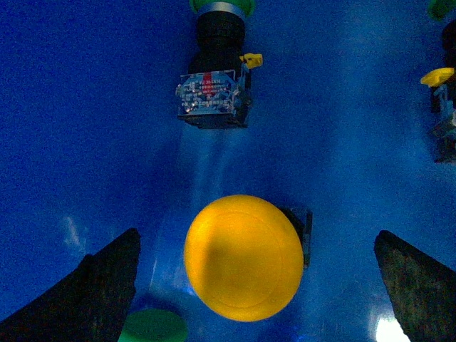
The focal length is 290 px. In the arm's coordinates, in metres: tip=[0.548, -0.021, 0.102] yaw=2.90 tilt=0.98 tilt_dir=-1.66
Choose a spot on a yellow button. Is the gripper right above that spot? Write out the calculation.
Yellow button: pixel (244, 257)
Spot straight below the gripper: (253, 234)
Gap right in the image ≈ -0.001 m
Gap up in the image ≈ -0.009 m
Image right, in the arm's axes = (cos(yaw), sin(yaw)) = (cos(2.90), sin(2.90)) = (-0.971, 0.239)
Image up, in the arm's axes = (-sin(yaw), cos(yaw)) = (-0.239, -0.971)
Move = gap right · image right + gap up · image up = -0.001 · (-0.971, 0.239) + (-0.009) · (-0.239, -0.971) = (0.003, 0.008) m
New position = tip + move = (0.548, -0.021) + (0.003, 0.008) = (0.551, -0.013) m
Length of the move = √(0.003² + 0.008²) = 0.009 m
Lined up (within 0.02 m)? 0.009 < 0.02, so yes
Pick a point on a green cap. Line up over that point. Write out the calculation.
Green cap: pixel (153, 325)
Spot straight below the gripper: (253, 234)
Gap right in the image ≈ -0.062 m
Gap up in the image ≈ -0.034 m
Image right, in the arm's axes = (cos(yaw), sin(yaw)) = (cos(2.90), sin(2.90)) = (-0.971, 0.239)
Image up, in the arm's axes = (-sin(yaw), cos(yaw)) = (-0.239, -0.971)
Move = gap right · image right + gap up · image up = -0.062 · (-0.971, 0.239) + (-0.034) · (-0.239, -0.971) = (0.068, 0.018) m
New position = tip + move = (0.548, -0.021) + (0.068, 0.018) = (0.616, -0.003) m
Length of the move = √(0.068² + 0.018²) = 0.070 m
Already lined up (within 0.02 m)? 0.070 ≥ 0.02, so no
